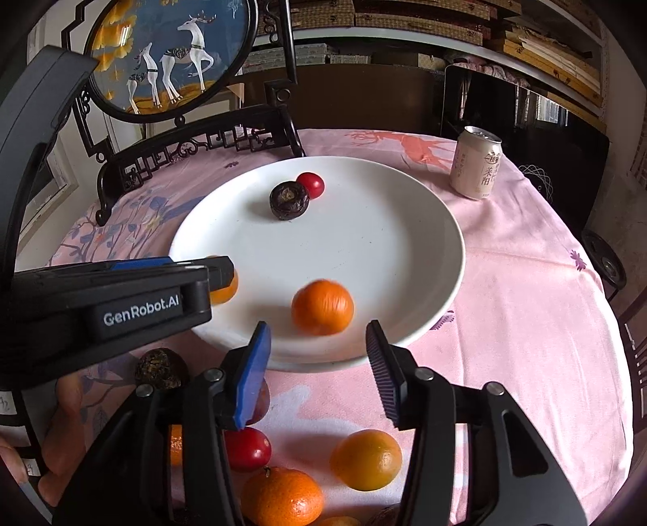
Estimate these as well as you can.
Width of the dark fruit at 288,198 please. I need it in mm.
Something like 40 millimeters.
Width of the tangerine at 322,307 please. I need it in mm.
Something like 37 millimeters.
